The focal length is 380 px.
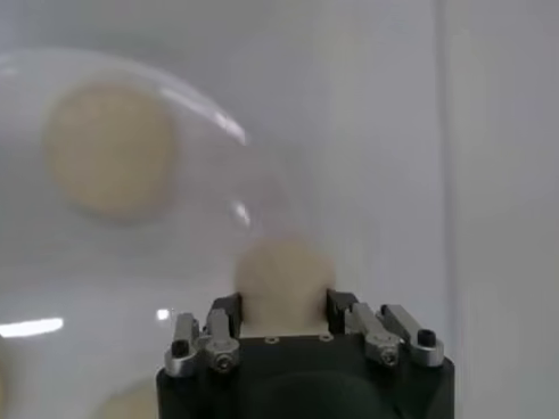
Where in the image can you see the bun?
(284, 281)

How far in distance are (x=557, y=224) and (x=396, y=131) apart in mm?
268

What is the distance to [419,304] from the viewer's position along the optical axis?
0.393 meters

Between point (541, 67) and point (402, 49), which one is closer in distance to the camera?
point (402, 49)

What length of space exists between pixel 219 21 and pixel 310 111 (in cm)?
10.9

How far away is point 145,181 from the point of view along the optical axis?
27.1cm

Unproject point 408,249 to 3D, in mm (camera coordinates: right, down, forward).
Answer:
(133, 42, 391)

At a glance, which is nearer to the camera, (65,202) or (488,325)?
(65,202)

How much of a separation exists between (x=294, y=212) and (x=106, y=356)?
184 mm

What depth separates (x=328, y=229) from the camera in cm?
34.8

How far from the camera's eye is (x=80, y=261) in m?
0.250

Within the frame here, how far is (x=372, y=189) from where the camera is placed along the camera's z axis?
1.233 ft

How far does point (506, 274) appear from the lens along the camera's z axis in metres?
0.433

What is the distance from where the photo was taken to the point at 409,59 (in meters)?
0.409

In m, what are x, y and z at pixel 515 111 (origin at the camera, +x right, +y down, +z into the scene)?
(0.285, -0.119, 0.463)

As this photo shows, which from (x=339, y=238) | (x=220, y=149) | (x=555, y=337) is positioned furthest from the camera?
(x=555, y=337)

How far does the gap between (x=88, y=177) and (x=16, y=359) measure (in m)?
0.125

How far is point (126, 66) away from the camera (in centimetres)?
27.5
